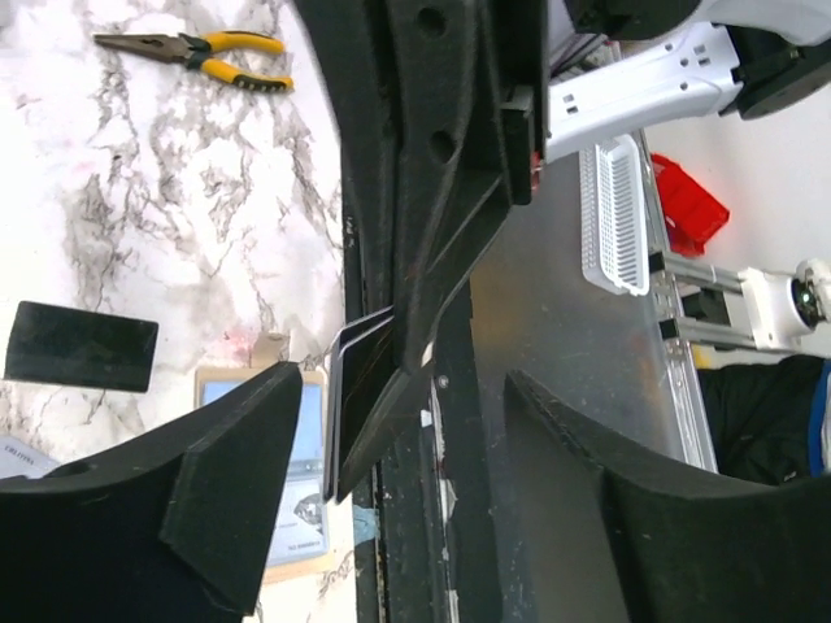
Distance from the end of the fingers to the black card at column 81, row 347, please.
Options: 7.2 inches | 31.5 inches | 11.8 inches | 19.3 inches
11.8 inches
